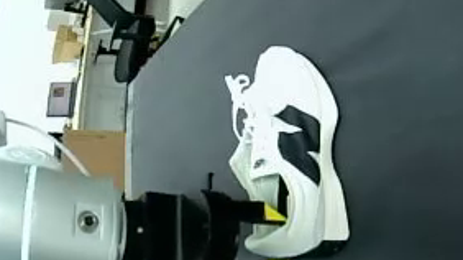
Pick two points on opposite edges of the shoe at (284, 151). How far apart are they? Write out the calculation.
Actual span ≈ 12.6 cm
Edge pixels: (233, 157), (332, 147)
Apparent span = sqrt((332 - 233)^2 + (157 - 147)^2) = 100 px
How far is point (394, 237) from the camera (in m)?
0.347
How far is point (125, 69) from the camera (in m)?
2.550
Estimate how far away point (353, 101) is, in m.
0.406
